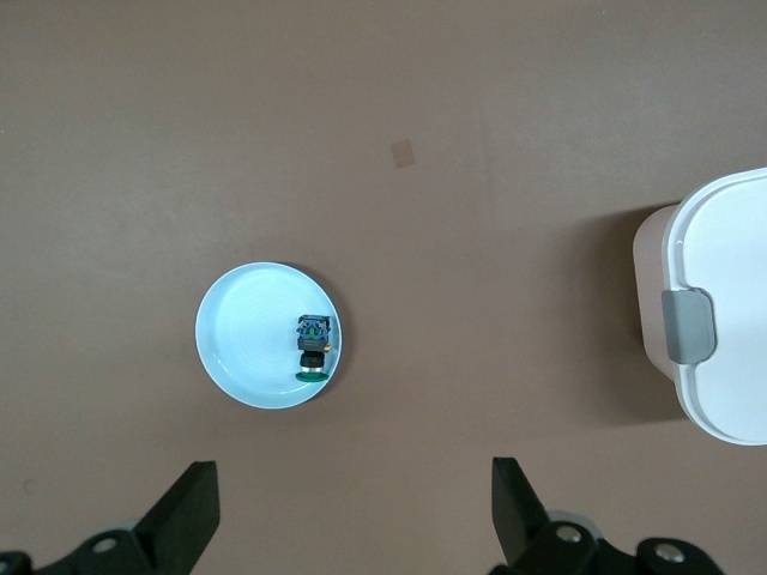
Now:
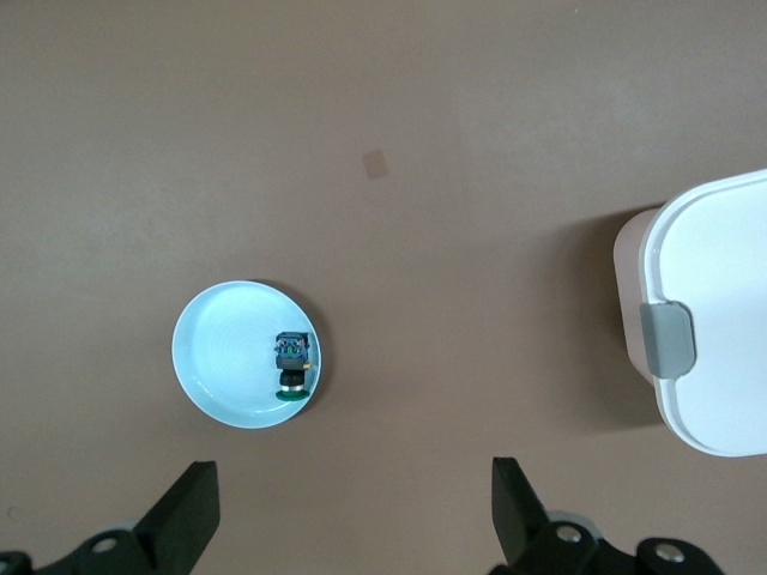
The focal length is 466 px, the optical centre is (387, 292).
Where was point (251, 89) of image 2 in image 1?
[285, 77]
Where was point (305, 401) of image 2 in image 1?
[323, 384]
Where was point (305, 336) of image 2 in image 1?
[326, 319]
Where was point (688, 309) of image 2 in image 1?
[710, 296]
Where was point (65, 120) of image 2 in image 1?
[104, 101]
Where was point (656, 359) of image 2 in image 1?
[677, 345]
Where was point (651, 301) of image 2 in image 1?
[673, 288]
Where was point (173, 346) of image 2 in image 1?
[196, 325]
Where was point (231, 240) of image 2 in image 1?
[259, 222]
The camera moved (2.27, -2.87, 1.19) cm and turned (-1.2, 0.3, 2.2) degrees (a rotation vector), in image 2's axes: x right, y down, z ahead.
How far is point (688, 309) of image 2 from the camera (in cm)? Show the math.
Same point in image 1: (710, 296)
Lens distortion: small
With the camera's turn undone = (710, 296) rotated by (1.2, -0.3, -2.2) degrees = (706, 274)
Parallax in y = 274 − 309 = -35 px
Pixels from centre = 274 − 292 = -18 px
Depth = (focal length × move down − pixels from centre × move ahead) ÷ parallax = (466 × (-2.87) − (-18) × 1.19) ÷ (-35) = (-1337.42 − (-21.42)) ÷ (-35) = -1316 ÷ (-35) = 37.6 cm
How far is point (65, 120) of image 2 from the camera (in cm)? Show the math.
Same point in image 1: (104, 101)
Lens distortion: small
With the camera's turn undone = (104, 101) rotated by (1.2, -0.3, -2.2) degrees = (91, 100)
Parallax in x = 91 − 65 = 26 px
Pixels from centre = 91 − 387 = -296 px
Depth = (focal length × move right − pixels from centre × move ahead) ÷ parallax = (466 × 2.27 − (-296) × 1.19) ÷ 26 = (1057.82 − (-352.24)) ÷ 26 = 1410.06 ÷ 26 = 54.2 cm
